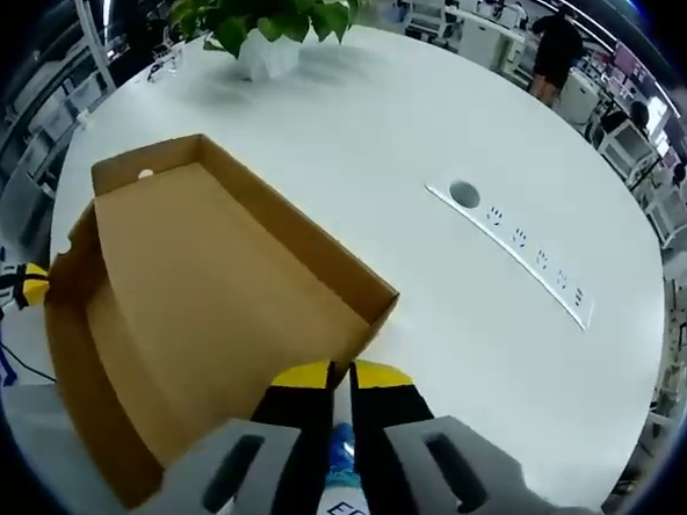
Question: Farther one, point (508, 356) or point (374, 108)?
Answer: point (374, 108)

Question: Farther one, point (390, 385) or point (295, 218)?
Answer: point (295, 218)

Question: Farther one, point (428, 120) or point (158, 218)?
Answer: point (428, 120)

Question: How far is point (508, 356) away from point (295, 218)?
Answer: about 240 millimeters

